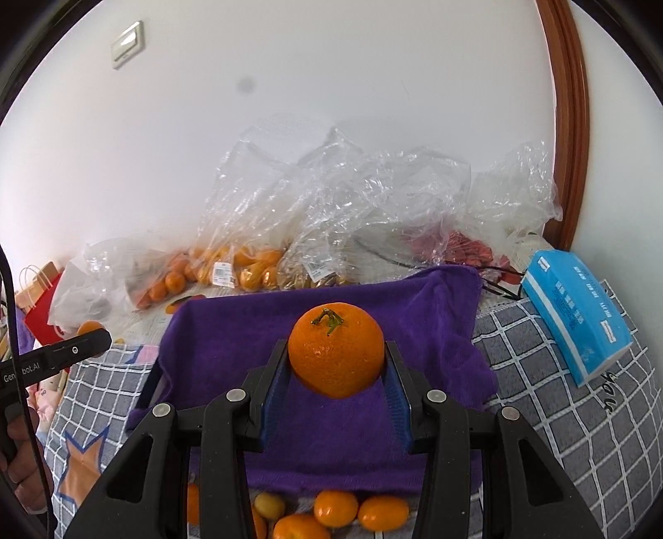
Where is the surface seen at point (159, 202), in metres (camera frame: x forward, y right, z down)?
(0.395, -0.347, -0.156)

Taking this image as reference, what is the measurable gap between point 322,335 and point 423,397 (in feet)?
0.149

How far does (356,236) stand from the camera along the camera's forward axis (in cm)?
29.9

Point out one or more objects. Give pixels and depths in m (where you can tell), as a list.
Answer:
- green stem (333, 319): 0.103 m
- small yellow fruit (269, 506)
- purple towel (248, 332): 0.296 m
- blue tissue pack (580, 319)
- red paper bag (39, 315)

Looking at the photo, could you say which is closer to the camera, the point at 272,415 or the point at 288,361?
the point at 272,415

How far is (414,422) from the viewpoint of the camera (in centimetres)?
6.7

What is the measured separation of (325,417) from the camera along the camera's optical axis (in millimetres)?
203

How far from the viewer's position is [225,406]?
0.223 ft

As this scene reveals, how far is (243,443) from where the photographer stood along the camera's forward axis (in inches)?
2.48

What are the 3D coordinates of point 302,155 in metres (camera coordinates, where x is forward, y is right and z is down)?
(0.355, -0.052, -0.195)

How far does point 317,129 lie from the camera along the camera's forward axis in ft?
1.096

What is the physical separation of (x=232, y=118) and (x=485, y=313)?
0.449 meters

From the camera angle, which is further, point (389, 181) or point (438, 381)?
point (389, 181)

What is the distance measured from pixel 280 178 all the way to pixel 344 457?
1.123 feet

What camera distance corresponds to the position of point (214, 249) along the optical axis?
376 millimetres

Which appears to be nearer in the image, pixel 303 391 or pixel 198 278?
pixel 303 391

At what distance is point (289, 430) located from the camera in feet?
0.643

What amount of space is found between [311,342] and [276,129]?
35.8 cm
